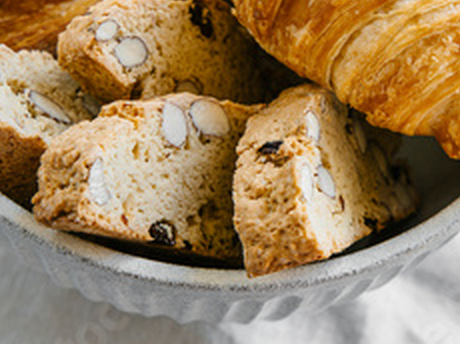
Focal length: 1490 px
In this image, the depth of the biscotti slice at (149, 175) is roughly 44.7 centimeters.
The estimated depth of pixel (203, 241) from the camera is 44.9 centimeters.
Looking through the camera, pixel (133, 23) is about 46.2 centimeters away.
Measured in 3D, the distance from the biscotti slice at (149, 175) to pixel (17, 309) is 11.7 centimeters.
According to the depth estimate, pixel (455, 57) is 43.9 centimeters from the camera.
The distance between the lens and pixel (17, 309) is 53.2 centimeters.
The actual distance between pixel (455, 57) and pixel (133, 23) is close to 10.2 centimeters.
